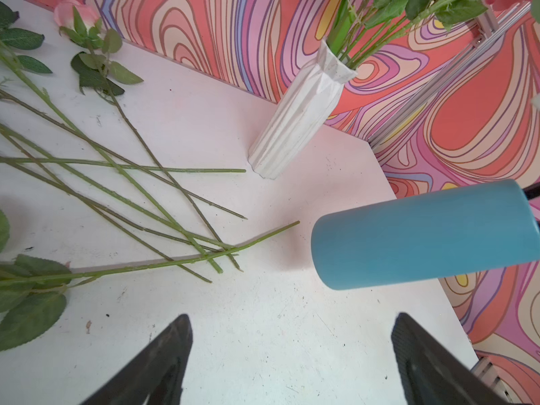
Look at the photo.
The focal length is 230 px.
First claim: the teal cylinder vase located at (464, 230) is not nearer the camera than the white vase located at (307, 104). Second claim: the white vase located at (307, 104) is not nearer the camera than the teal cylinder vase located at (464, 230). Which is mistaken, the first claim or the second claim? the first claim
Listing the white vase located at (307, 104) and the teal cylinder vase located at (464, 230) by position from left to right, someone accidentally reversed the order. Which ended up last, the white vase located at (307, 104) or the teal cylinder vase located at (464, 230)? the white vase
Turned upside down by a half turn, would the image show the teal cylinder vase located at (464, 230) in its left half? yes
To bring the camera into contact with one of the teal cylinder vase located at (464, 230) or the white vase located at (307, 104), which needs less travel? the teal cylinder vase
